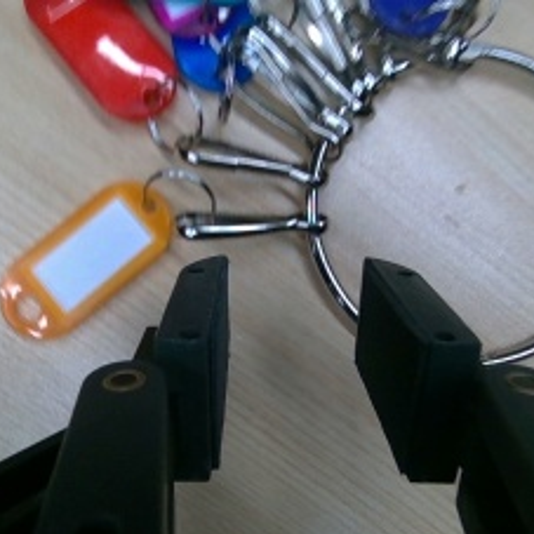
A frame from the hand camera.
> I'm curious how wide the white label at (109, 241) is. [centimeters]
The white label at (109, 241): about 1.4 centimeters.
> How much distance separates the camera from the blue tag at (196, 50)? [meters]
The depth is 0.126 meters.
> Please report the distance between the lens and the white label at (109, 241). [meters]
The camera is 0.124 meters from the white label at (109, 241).
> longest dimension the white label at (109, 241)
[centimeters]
2.7 centimeters, roughly.
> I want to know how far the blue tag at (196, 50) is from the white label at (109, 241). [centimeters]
About 5.2 centimeters apart.
